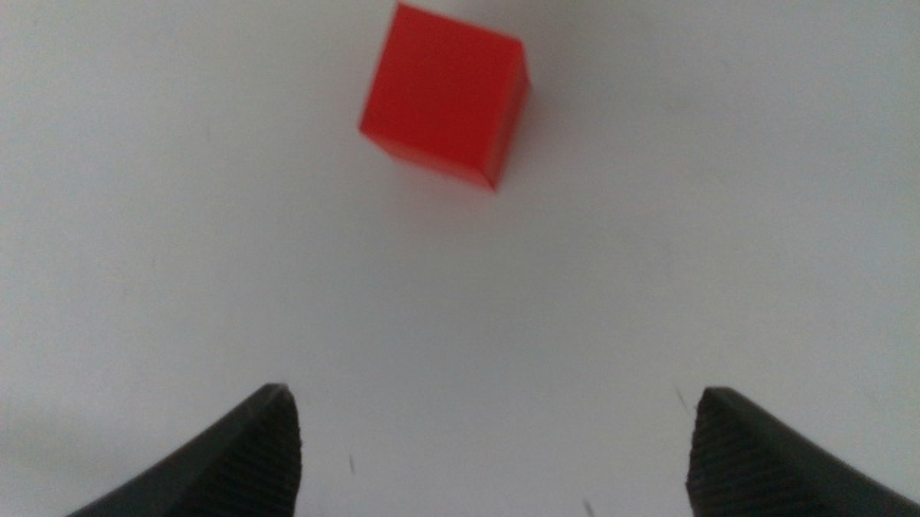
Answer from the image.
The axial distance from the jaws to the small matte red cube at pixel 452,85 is 14.1 centimeters.
